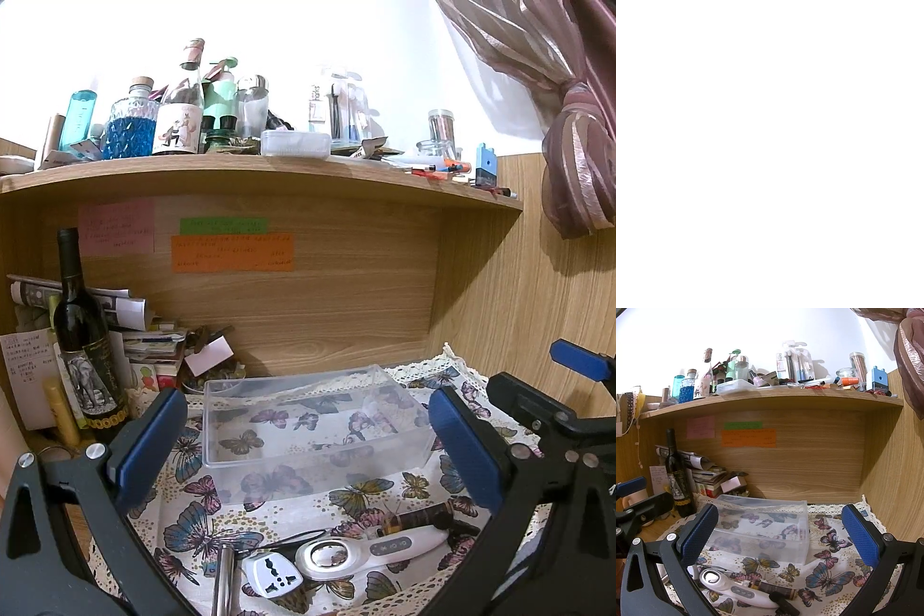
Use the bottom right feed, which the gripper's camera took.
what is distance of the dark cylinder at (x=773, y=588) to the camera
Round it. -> Approx. 18 centimeters
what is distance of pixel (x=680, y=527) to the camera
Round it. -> Approx. 35 centimeters
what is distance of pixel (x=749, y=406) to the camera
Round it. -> Approx. 38 centimeters
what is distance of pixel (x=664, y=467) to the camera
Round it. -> Approx. 44 centimeters
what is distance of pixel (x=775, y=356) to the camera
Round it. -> Approx. 39 centimeters
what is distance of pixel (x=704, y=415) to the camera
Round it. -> Approx. 52 centimeters
